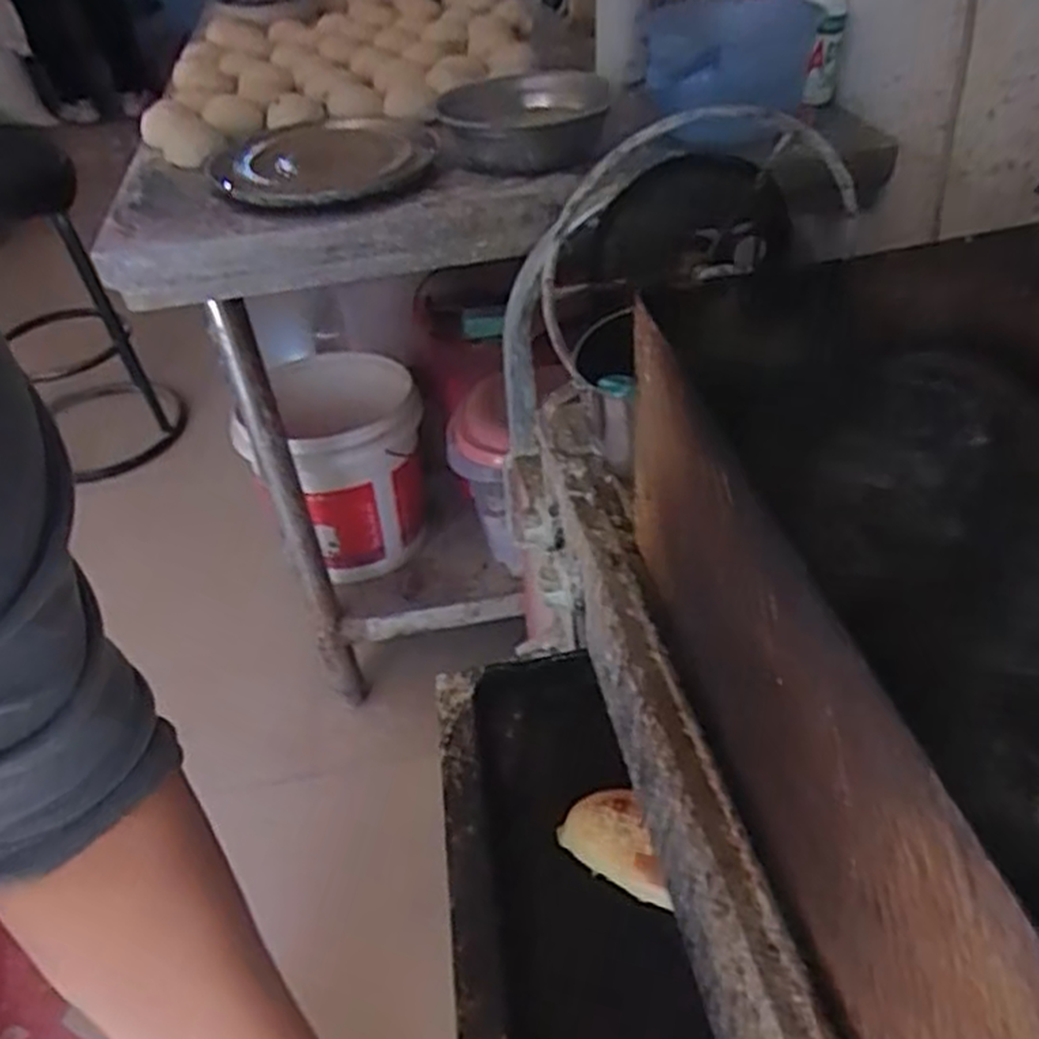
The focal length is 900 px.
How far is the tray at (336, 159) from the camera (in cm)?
91.8
